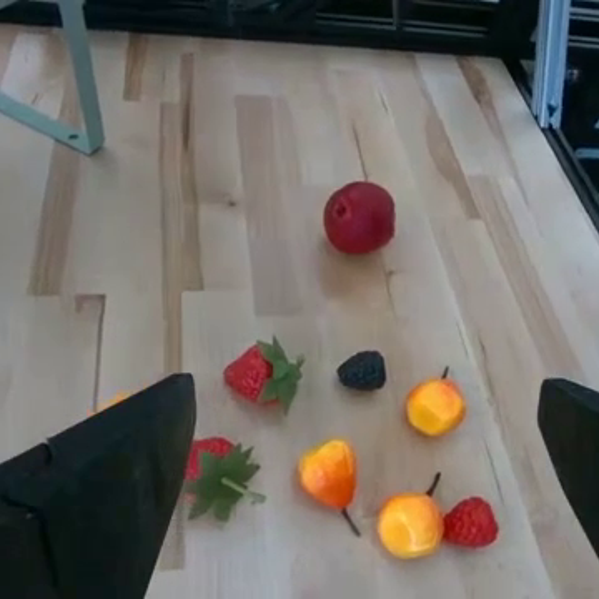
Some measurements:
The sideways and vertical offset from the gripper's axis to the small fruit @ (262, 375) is 41 mm left and 73 mm down.
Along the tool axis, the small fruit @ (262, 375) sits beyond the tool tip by 151 mm.
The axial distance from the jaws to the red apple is 237 mm.
